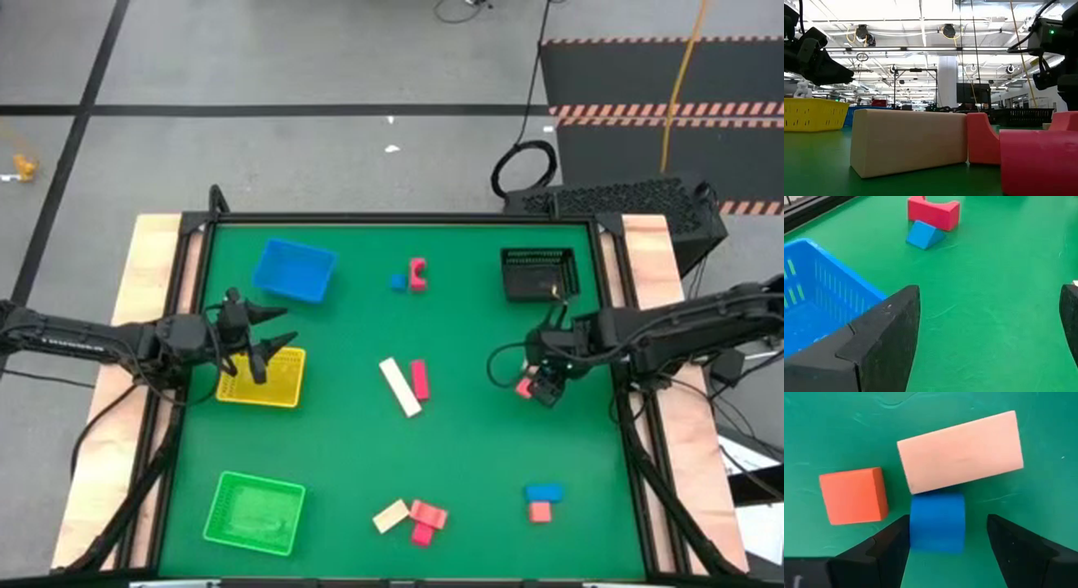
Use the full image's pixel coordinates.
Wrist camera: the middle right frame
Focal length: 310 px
[INFO] the blue wedge located at (925,235) breadth: 3 cm.
[INFO] Distance (the blue wedge located at (925,235), the red arch block located at (934,209)): 4 cm.
